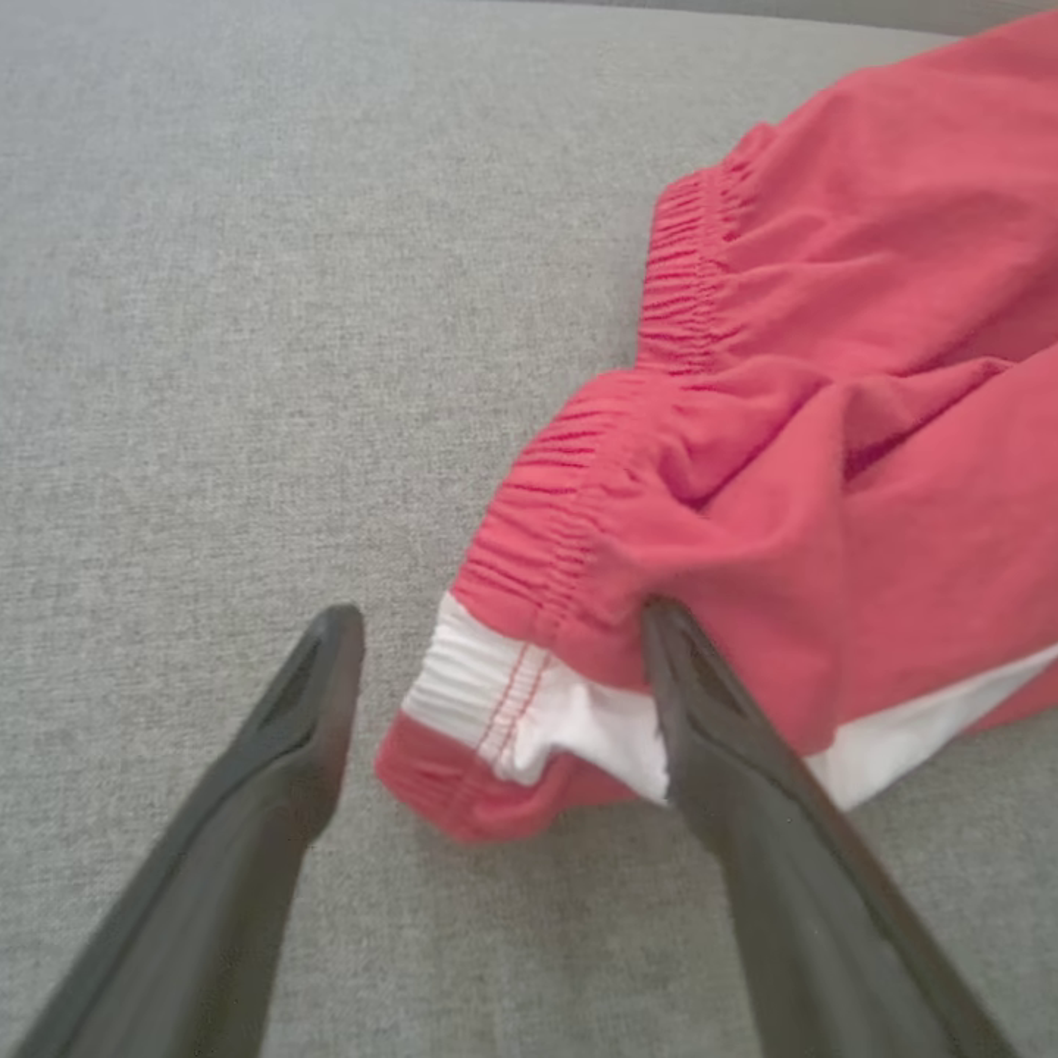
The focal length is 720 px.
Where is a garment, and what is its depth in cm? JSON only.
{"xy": [1005, 398], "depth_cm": 14.1}
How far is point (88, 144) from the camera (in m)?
0.224
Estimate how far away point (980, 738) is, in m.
0.156
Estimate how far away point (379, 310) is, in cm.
19.3
